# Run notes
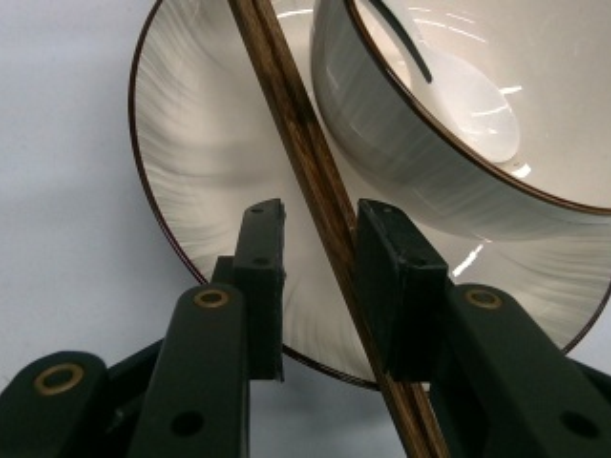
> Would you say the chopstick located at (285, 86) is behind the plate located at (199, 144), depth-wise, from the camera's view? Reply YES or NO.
NO
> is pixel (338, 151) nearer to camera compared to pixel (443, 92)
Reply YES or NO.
YES
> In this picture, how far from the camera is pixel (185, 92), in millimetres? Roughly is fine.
Close to 142 mm.
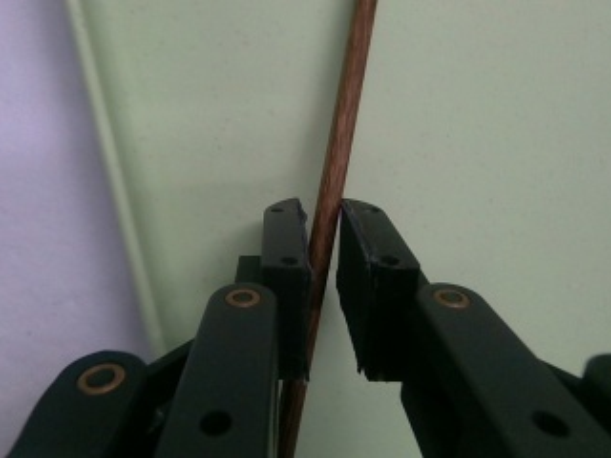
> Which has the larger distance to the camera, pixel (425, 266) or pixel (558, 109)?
The more distant is pixel (558, 109).
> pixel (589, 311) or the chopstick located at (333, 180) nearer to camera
Should be the chopstick located at (333, 180).
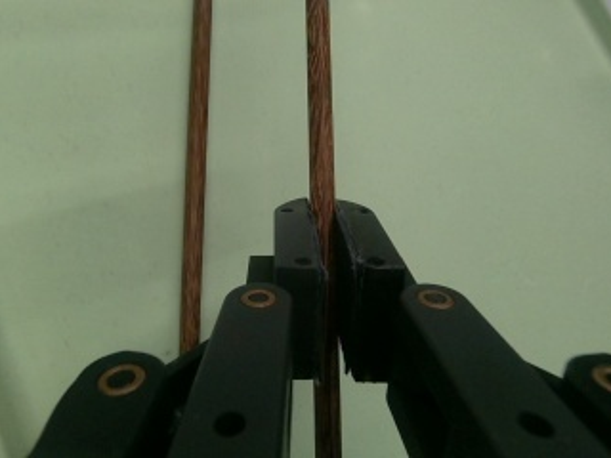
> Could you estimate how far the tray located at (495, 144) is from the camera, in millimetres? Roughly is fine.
It's roughly 215 mm from the lens.
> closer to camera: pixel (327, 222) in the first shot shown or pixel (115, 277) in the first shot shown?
pixel (327, 222) in the first shot shown
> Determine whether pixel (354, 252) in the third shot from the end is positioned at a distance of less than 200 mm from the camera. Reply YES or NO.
YES
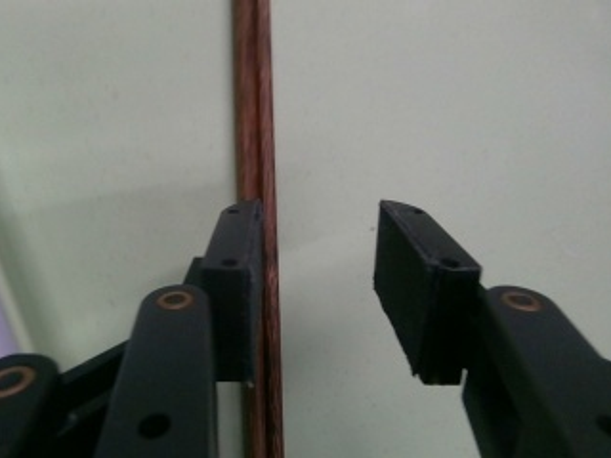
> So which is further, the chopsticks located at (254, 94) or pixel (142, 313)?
The chopsticks located at (254, 94).
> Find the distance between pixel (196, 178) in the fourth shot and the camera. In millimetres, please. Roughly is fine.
Approximately 122 mm.
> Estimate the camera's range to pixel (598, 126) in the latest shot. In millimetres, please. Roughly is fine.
222 mm or so.
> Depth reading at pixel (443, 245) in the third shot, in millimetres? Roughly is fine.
Depth: 181 mm.
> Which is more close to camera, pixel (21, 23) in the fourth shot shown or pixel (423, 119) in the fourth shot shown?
The nearer one is pixel (21, 23) in the fourth shot shown.
